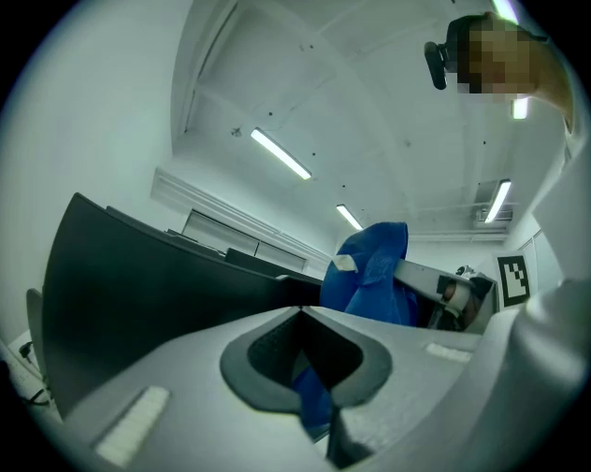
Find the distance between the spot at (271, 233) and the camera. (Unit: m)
The spot at (271, 233) sits about 3.176 metres away.
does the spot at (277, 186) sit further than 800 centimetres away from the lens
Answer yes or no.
No.
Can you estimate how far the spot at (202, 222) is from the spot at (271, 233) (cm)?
approx 150.2 centimetres
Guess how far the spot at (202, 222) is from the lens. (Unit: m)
The camera is 2.612 metres from the spot at (202, 222).
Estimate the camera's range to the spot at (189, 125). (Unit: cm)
Close to 204.9 centimetres.
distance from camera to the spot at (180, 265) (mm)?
It's 91 millimetres away.
